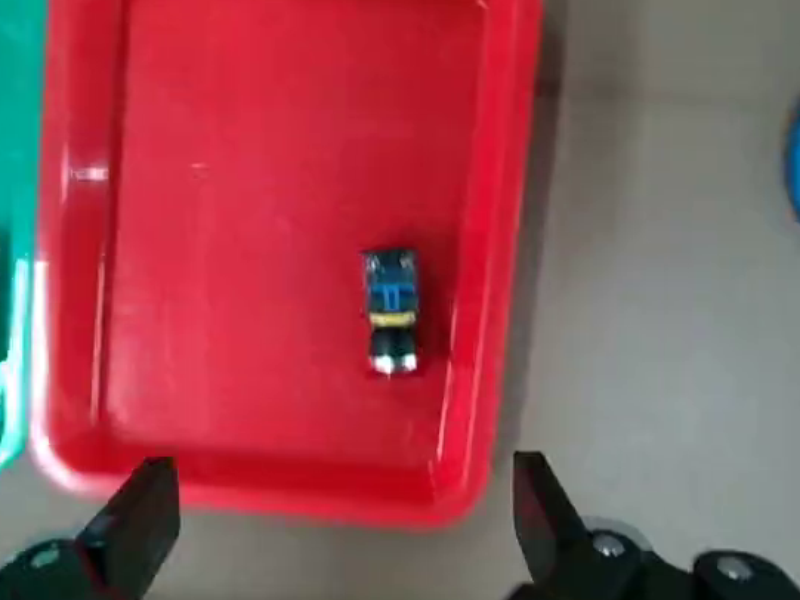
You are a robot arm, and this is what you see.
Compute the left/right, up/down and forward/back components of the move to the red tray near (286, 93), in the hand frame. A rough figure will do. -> 5cm left, 13cm up and 20cm forward to get there.
